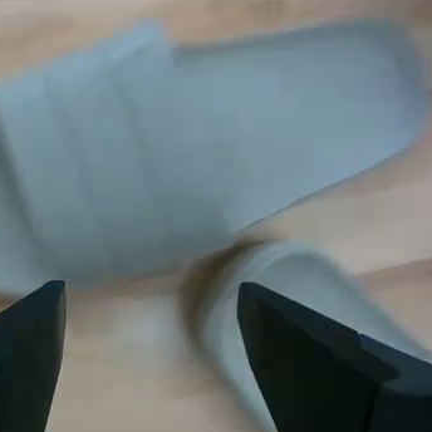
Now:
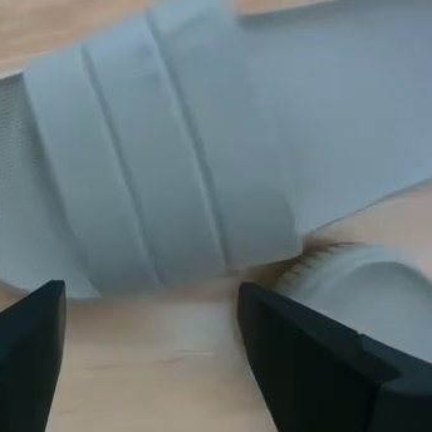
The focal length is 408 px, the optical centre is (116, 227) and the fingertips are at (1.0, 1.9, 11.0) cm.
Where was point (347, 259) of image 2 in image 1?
[270, 253]
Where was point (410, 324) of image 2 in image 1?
[324, 306]
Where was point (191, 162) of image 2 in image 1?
[142, 169]
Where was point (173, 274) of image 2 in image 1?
[129, 266]
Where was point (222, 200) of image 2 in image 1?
[168, 201]
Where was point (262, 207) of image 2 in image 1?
[199, 207]
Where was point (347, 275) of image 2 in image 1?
[270, 266]
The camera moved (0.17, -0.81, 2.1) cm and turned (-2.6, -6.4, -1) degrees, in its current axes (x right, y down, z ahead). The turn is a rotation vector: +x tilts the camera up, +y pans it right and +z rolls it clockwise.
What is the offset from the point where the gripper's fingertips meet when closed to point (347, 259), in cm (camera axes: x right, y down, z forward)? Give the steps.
In image 1: (270, 253)
Lens distortion: small
With the camera's turn undone = (270, 253) rotated by (2.6, 6.4, 1) degrees = (324, 239)
Shift in x = 324 - 347 = -23 px
Pixels from centre = 324 - 116 = 208 px
Depth = (focal length * move right - pixels from centre * move ahead) / shift = (408 * 0.17 - 208 * 2.1) / (-23) = (69.36 - 436.8) / (-23) = -367.44 / (-23) = 16.0 cm
Right of the camera = (x - centre x) * depth / focal length = (347 - 116) * 16.0 / 408 = 9.1 cm
Down from the camera = (y - centre y) * depth / focal length = (259 - 227) * 16.0 / 408 = 1.3 cm
From the fingertips = (right, down, depth) - fingertips = (9.1, 1.3, 16.0) - (1.0, 1.9, 11.0) = (8.1, -0.6, 5.0) cm
Between the fingers? no
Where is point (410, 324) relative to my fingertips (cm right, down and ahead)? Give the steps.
In image 1: (324, 306)
Lens distortion: small
With the camera's turn undone = (324, 306) rotated by (2.6, 6.4, 1) degrees = (382, 296)
Shift in x = 382 - 410 = -28 px
Pixels from centre = 382 - 116 = 266 px
Depth = (focal length * move right - pixels from centre * move ahead) / shift = (408 * 0.17 - 266 * 2.1) / (-28) = (69.36 - 558.6) / (-28) = -489.24 / (-28) = 17.5 cm
Right of the camera ≈ 12.8 cm
Down from the camera ≈ 4.2 cm
From the fingertips = (right, down, depth) - fingertips = (12.8, 4.2, 17.5) - (1.0, 1.9, 11.0) = (11.8, 2.3, 6.5) cm
Between the fingers? no
